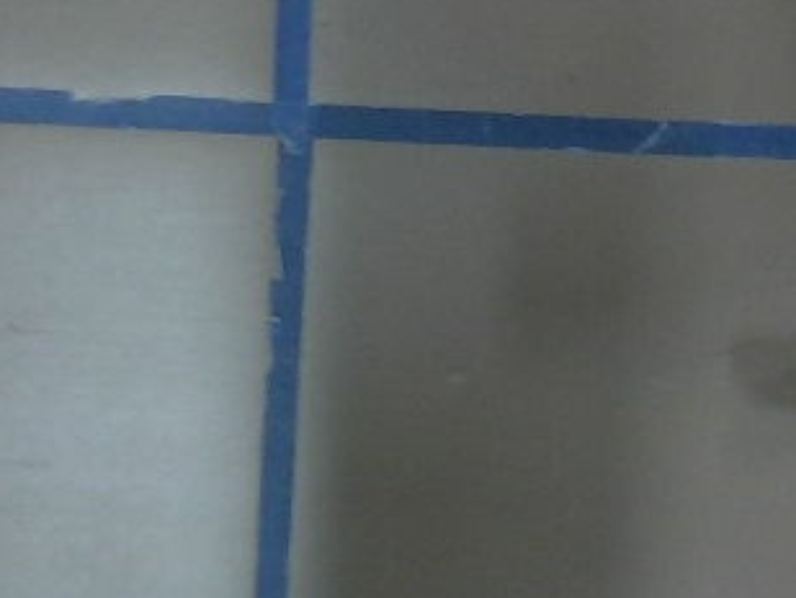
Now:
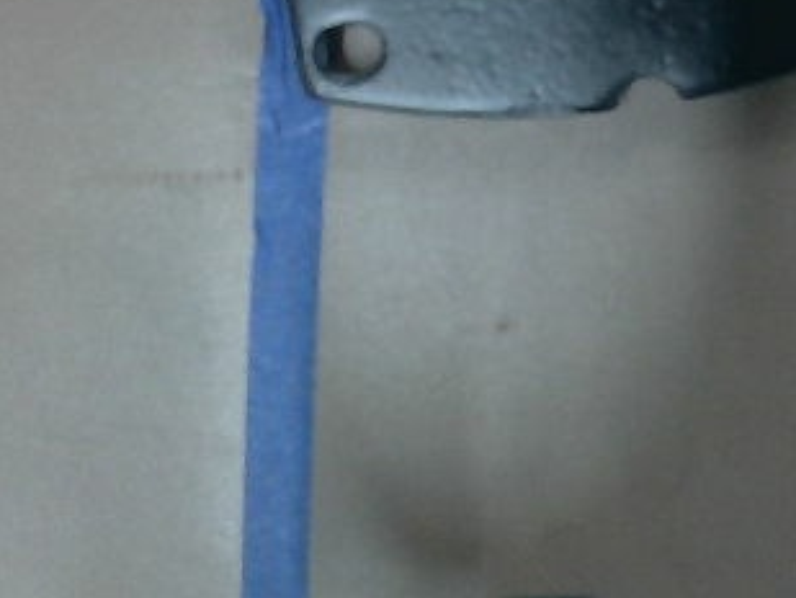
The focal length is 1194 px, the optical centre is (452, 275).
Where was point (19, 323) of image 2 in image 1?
out of view
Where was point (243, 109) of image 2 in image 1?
out of view
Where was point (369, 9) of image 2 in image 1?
out of view
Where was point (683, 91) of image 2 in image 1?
out of view
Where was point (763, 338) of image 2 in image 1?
out of view
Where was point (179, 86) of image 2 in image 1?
out of view
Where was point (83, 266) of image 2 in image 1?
out of view
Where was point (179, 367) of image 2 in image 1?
out of view
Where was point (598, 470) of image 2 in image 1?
out of view
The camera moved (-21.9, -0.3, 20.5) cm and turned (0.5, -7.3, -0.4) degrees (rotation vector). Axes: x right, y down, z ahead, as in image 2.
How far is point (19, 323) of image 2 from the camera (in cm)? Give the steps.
Match in image 1: out of view, so can't triangulate
Depth ≈ 17.6 cm
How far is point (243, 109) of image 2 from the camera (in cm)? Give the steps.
Match in image 1: out of view, so can't triangulate
Depth ≈ 16.9 cm
